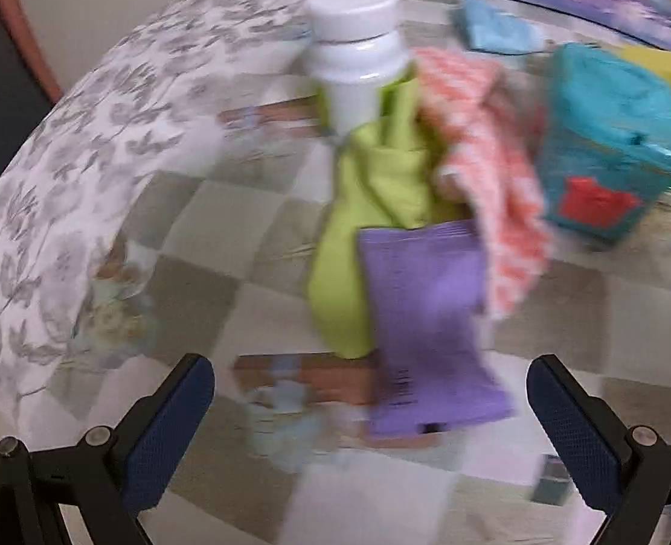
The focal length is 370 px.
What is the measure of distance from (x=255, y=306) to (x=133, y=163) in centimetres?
18.3

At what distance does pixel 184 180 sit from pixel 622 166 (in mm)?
270

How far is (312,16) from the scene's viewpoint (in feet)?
0.504

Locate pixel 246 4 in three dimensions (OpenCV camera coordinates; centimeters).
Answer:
(-13.0, -35.6, 39.3)

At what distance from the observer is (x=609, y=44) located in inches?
10.68

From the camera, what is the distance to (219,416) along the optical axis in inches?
6.78

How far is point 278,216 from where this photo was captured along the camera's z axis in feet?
0.722

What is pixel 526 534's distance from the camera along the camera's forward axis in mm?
124

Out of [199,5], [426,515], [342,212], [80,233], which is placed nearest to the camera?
[426,515]

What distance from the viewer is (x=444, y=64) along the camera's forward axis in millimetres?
207

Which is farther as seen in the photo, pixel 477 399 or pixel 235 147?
pixel 235 147

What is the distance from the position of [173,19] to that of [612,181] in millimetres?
582

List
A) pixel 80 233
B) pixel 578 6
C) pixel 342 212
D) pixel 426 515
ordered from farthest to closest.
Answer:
pixel 578 6
pixel 80 233
pixel 342 212
pixel 426 515

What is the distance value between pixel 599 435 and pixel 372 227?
14.8 centimetres

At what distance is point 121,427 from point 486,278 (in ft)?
0.501

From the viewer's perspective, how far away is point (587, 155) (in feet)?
0.439

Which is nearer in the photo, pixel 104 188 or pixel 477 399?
pixel 477 399

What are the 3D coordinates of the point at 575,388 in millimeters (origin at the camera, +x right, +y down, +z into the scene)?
(61, 31, 78)

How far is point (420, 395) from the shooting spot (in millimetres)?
145

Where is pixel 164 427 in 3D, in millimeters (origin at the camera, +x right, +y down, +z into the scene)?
(-42, 38, 78)

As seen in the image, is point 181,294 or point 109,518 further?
point 181,294

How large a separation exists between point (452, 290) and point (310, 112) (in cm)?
18.0

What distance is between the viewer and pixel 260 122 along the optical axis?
26.3 centimetres
